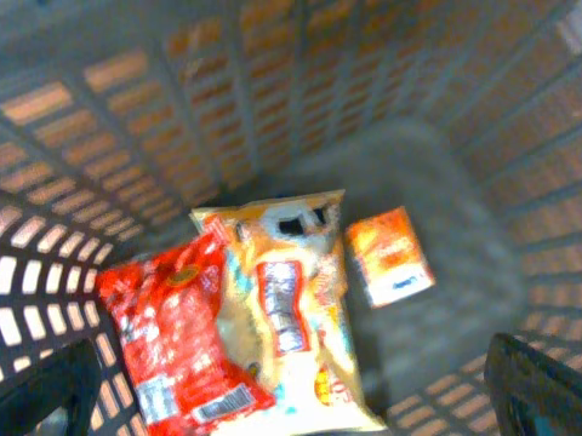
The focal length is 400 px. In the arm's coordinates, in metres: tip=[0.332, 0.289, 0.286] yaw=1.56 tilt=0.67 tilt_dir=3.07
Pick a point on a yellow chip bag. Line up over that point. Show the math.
Yellow chip bag: pixel (285, 286)
Where the gripper would land: (280, 319)
Gap right in the image ≈ 0.004 m
Gap up in the image ≈ 0.026 m
Image right, in the arm's axes = (cos(yaw), sin(yaw)) = (cos(1.56), sin(1.56)) = (0.011, 1.000)
Image up, in the arm's axes = (-sin(yaw), cos(yaw)) = (-1.000, 0.011)
Move = gap right × image right + gap up × image up = 0.004 × (0.011, 1.000) + 0.026 × (-1.000, 0.011) = (-0.026, 0.004) m
Goal = tip + move = (0.332, 0.289) + (-0.026, 0.004) = (0.306, 0.293) m
Distance to move = √((-0.026)² + 0.004²) = 0.026 m
Lined up before moving (within 0.02 m)? 0.026 ≥ 0.02, so no
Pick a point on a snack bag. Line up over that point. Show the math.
Snack bag: pixel (382, 236)
Where the gripper would land: (280, 319)
Gap right in the image ≈ 0.087 m
Gap up in the image ≈ 0.070 m
Image right, in the arm's axes = (cos(yaw), sin(yaw)) = (cos(1.56), sin(1.56)) = (0.011, 1.000)
Image up, in the arm's axes = (-sin(yaw), cos(yaw)) = (-1.000, 0.011)
Move = gap right × image right + gap up × image up = 0.087 × (0.011, 1.000) + 0.070 × (-1.000, 0.011) = (-0.069, 0.088) m
Goal = tip + move = (0.332, 0.289) + (-0.069, 0.088) = (0.263, 0.377) m
Distance to move = √((-0.069)² + 0.088²) = 0.112 m
Lined up before moving (within 0.02 m)? 0.112 ≥ 0.02, so no
